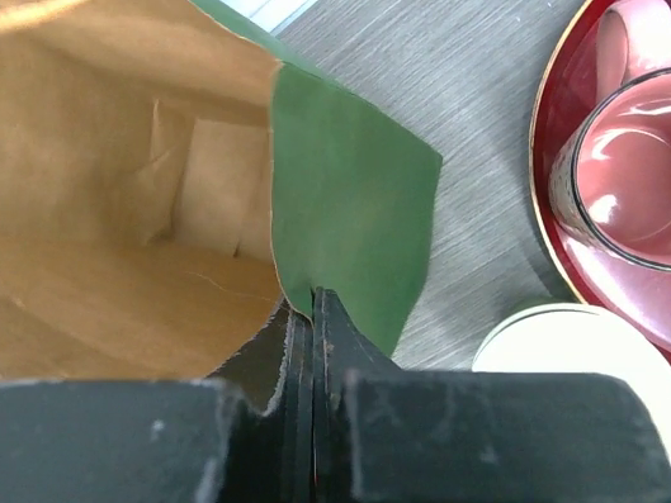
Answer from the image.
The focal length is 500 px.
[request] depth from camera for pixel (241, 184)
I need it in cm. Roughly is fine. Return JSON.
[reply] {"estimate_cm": 39}
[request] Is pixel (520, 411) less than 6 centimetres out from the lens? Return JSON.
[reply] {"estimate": true}
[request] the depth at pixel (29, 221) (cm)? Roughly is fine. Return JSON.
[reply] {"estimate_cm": 30}
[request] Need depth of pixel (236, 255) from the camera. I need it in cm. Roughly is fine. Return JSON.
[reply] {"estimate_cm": 40}
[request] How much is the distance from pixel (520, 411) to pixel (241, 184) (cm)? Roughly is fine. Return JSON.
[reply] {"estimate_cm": 37}
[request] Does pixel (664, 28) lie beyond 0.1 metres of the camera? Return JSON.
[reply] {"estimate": true}
